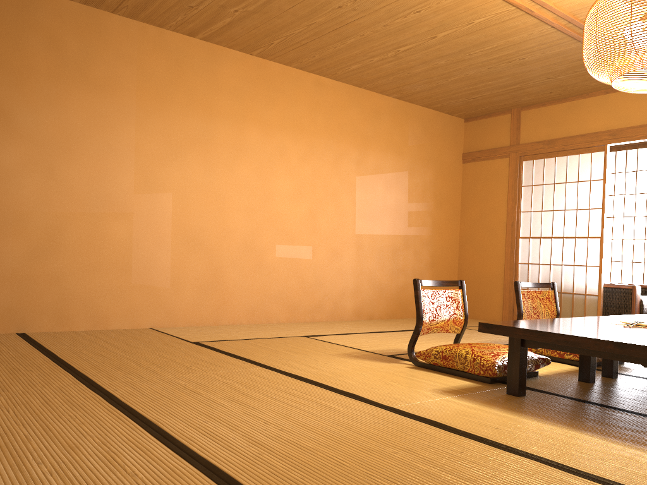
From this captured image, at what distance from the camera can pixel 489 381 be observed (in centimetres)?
306

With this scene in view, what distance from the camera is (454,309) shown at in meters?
3.73

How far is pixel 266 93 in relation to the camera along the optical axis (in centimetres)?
530

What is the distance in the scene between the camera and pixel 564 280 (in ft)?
30.2

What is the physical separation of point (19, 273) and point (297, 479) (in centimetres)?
328

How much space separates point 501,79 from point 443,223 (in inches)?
76.4

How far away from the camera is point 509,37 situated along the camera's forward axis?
4.52 metres

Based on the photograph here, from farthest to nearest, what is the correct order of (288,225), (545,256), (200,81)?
(545,256), (288,225), (200,81)

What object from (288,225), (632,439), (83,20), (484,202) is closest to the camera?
(632,439)

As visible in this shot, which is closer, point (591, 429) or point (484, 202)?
point (591, 429)

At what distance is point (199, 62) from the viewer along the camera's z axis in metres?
4.88

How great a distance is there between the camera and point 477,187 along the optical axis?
6.89 m

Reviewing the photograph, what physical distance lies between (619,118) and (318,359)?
411 centimetres

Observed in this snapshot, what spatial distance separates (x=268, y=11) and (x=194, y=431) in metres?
3.34

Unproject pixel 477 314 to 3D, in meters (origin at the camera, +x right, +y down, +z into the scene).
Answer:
(1.87, 0.74, 6.81)

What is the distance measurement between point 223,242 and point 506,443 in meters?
3.49

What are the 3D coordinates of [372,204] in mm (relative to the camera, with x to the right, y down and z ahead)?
(538, -543, 6156)

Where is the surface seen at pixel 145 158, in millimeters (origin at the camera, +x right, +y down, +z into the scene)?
(-1462, -780, 4606)

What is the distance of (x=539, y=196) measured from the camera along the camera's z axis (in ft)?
32.2

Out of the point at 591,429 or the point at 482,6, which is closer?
the point at 591,429

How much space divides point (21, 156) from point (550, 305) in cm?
413

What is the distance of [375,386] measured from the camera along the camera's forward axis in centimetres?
286

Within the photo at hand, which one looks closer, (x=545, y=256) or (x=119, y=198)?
(x=119, y=198)
